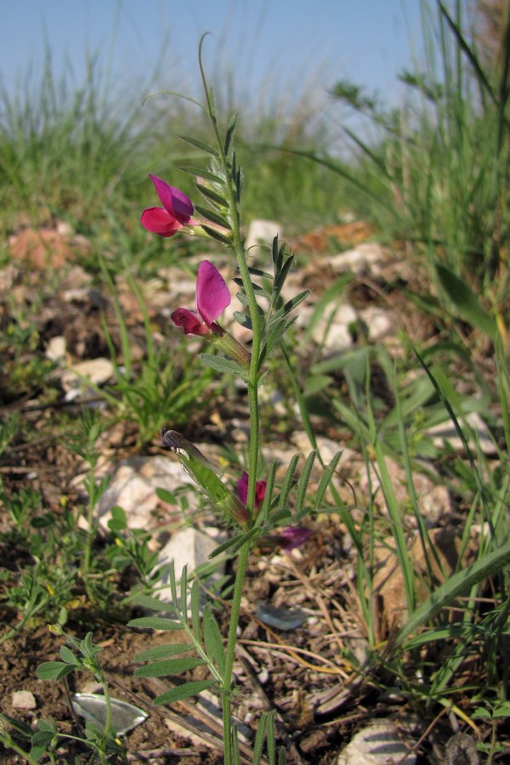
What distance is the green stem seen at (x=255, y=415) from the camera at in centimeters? Roughly 22.5 cm
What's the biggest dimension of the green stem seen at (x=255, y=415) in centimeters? Roughly 14.7 cm
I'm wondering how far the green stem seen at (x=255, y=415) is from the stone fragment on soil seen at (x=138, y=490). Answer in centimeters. Roughly 13.2 cm
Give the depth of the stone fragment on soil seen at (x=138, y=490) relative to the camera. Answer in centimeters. Roughly 34.9 cm
